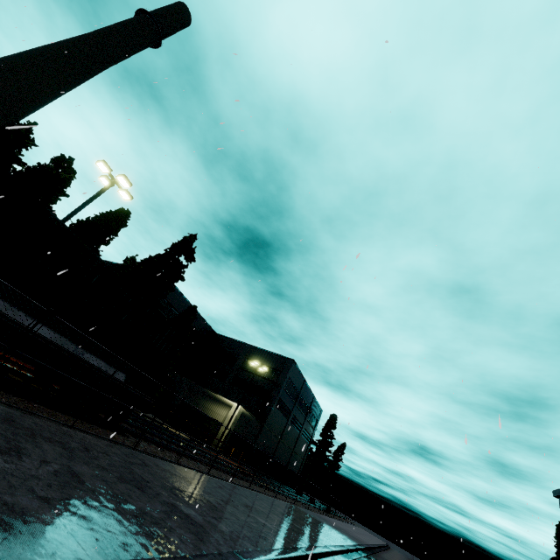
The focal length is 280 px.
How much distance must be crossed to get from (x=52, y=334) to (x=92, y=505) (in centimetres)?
572

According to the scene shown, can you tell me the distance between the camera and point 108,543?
336cm

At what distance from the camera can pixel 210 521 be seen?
6398 millimetres

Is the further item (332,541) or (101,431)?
(332,541)

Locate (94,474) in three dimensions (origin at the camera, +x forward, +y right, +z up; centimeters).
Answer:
(518, -344, -360)

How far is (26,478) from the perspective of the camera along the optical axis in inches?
148

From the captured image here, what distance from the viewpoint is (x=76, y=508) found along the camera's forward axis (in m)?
3.71

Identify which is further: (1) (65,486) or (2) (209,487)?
(2) (209,487)

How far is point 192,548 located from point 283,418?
42960mm

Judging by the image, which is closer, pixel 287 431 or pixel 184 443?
pixel 184 443

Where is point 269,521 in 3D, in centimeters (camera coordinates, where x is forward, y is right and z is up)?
(1011, -39, -874)

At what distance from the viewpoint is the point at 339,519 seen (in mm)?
42125

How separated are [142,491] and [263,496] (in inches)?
545

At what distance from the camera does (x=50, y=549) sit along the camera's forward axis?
2725 millimetres

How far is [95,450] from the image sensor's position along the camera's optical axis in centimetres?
671

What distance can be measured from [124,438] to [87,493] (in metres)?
6.74

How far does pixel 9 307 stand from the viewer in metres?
7.12

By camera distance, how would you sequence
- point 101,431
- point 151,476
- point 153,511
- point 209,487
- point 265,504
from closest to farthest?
point 153,511, point 151,476, point 101,431, point 209,487, point 265,504

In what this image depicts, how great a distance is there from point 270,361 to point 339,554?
102 feet

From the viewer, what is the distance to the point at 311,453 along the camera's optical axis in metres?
70.2

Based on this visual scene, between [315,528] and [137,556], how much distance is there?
53.6ft

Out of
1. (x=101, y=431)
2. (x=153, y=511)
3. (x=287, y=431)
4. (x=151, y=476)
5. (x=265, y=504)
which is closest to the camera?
(x=153, y=511)

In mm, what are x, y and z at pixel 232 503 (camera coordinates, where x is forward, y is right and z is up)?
(9609, -1637, -7672)
